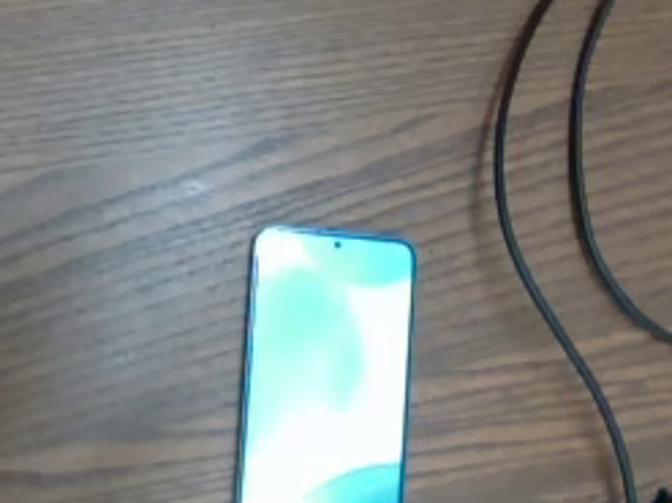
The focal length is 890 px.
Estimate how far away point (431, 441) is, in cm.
40.9
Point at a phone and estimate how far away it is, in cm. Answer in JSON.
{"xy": [319, 482], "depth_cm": 39.1}
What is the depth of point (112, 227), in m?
0.393
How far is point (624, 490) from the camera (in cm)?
42.1
